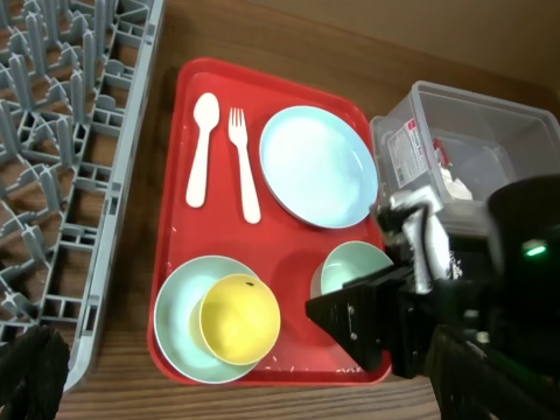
**How far is point (54, 379) from me, looking through this camera (inches)? A rough figure will do.**
3

**In the actual world, point (531, 204) is how far from point (60, 78) (inches)? A rough figure will do.**
18

**Could you estimate how far point (60, 78) is from the camera (inches)? A rough figure will do.**
16

**Please tell me whether point (498, 37) or point (44, 123) is farther from the camera.**
point (498, 37)

**How far away does point (238, 207) sit from the point where this was shot (inches)? A rough figure will do.**
18

